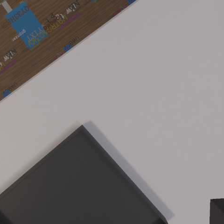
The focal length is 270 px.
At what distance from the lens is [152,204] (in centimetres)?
31.4

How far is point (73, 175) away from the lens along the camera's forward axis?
0.303 metres

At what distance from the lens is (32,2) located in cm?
97.6

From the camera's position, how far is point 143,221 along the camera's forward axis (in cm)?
32.0

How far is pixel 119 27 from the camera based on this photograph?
0.284 meters

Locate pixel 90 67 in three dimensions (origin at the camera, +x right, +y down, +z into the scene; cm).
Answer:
(-2.3, -4.8, 28.8)

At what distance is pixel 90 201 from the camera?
31.0cm

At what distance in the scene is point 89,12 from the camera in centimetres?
100.0

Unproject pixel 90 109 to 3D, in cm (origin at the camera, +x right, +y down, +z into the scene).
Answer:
(-2.4, -0.2, 29.6)

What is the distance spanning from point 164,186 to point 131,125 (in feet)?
0.272

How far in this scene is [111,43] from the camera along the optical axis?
28.6cm

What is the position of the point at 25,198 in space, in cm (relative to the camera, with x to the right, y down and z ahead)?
(-10.0, 10.0, 30.3)

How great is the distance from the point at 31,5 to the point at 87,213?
0.881m

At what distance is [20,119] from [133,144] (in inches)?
5.08

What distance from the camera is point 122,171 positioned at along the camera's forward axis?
0.983 ft
